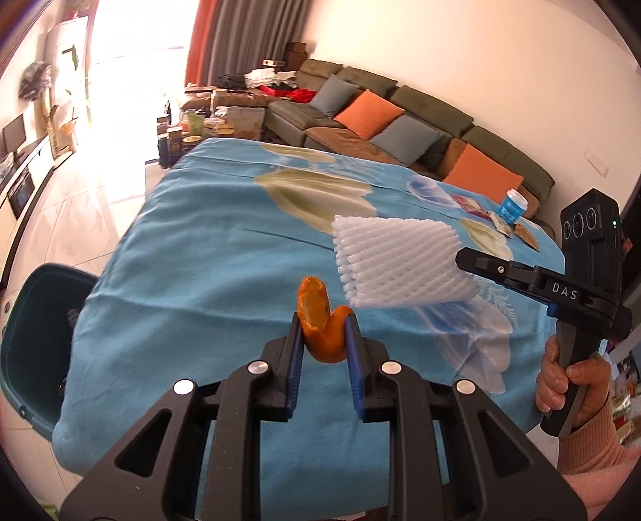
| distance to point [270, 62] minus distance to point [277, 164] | 215.9 cm. |
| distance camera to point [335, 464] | 10.5 cm. |
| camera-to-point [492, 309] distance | 25.8 cm. |
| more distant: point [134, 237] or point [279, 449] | Point [134, 237]. |
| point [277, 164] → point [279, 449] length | 33.6 cm. |
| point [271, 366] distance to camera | 7.8 cm. |
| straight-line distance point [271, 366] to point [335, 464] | 8.9 cm. |
